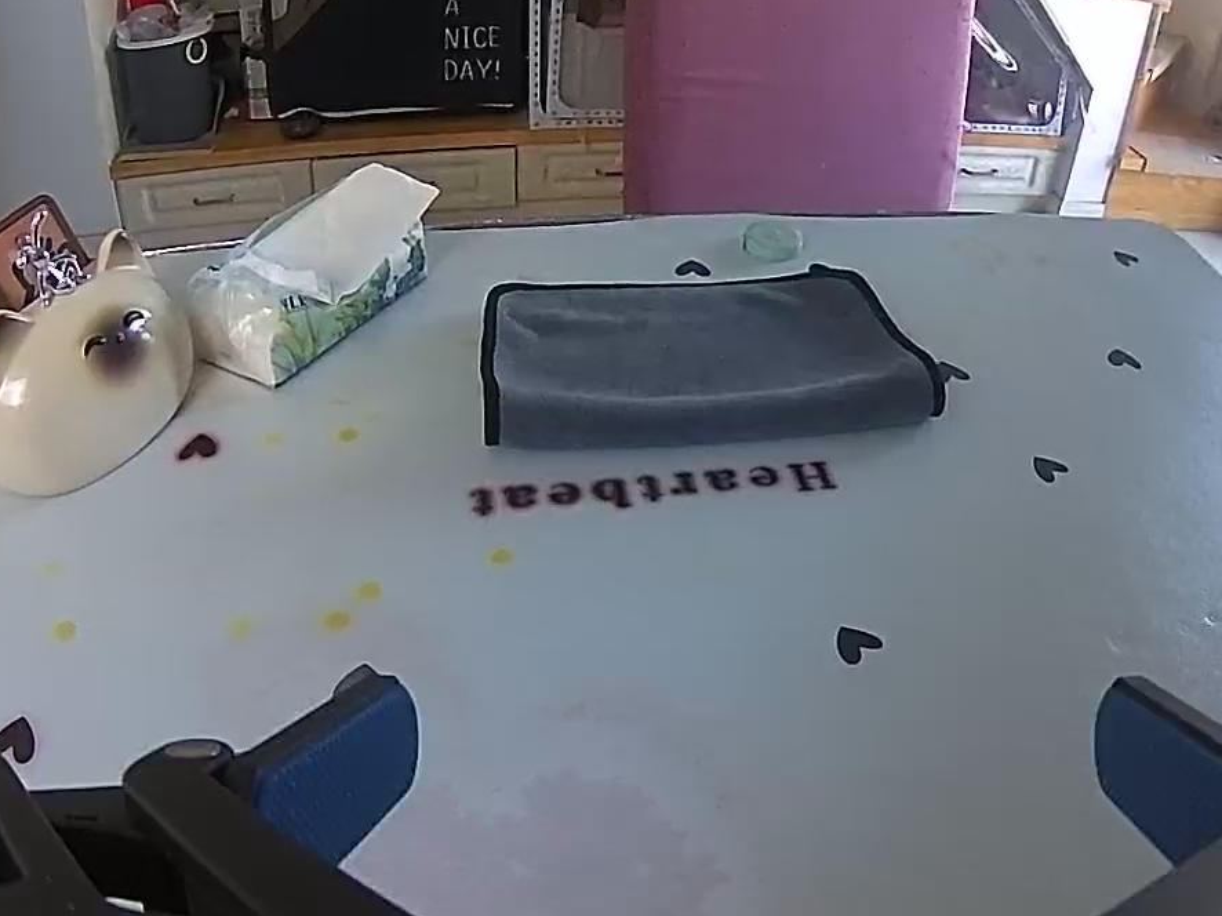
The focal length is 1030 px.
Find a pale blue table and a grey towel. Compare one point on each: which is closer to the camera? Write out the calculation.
Pale blue table: pixel (690, 614), depth ≈ 53.2 cm
Grey towel: pixel (697, 366), depth ≈ 69.2 cm
Depths: 53.2 < 69.2
Closer: pale blue table
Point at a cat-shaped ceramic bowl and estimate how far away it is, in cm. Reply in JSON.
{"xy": [69, 380], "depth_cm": 51.1}
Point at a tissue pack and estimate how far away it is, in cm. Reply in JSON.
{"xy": [317, 297], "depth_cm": 63.1}
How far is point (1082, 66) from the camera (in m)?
2.45
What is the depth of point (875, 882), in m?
0.42
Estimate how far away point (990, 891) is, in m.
0.42
